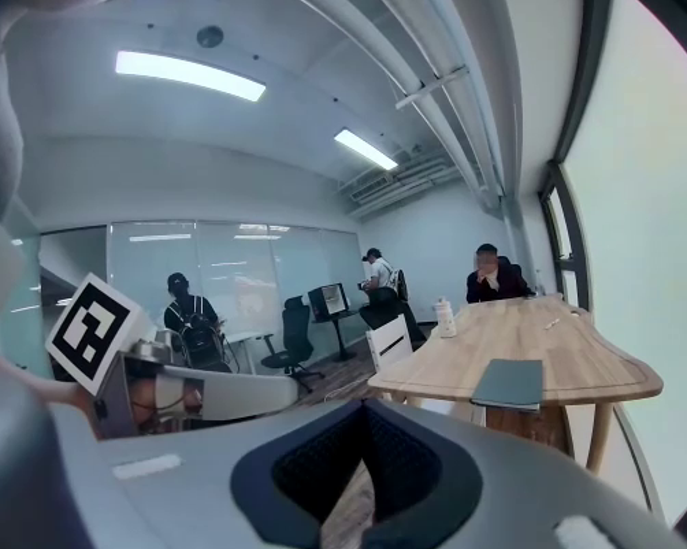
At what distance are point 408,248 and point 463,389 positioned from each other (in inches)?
150.66

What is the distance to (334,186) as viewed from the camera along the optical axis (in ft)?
14.139

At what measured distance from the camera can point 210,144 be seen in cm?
251.0

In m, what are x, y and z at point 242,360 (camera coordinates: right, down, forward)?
(-1.300, 1.063, 2.373)

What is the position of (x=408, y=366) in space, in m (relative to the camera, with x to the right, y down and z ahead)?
(0.225, 0.320, 0.653)

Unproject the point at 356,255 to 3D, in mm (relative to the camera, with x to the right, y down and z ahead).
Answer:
(287, -433, 4610)

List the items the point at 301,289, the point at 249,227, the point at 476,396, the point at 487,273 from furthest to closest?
the point at 301,289
the point at 249,227
the point at 487,273
the point at 476,396

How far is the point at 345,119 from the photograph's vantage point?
2.497 metres

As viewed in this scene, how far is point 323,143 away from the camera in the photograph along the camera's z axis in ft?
9.658

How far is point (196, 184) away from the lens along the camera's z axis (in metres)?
2.475

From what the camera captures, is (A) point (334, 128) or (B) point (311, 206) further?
(B) point (311, 206)

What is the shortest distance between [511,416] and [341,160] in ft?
13.273

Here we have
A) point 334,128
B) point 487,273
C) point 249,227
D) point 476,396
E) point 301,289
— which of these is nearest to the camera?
point 476,396

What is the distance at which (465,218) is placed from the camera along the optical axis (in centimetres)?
324.7

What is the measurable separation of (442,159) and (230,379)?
3.965 metres

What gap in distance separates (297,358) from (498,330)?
2.239 m

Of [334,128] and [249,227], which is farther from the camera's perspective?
[249,227]

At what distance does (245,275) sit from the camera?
282.4 cm

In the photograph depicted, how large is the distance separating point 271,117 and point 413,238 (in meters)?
3.108

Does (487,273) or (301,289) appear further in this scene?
(301,289)

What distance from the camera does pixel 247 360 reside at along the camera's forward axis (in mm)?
2407

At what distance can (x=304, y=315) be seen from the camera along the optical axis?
8.578 feet

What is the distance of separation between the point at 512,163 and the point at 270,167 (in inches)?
134.82
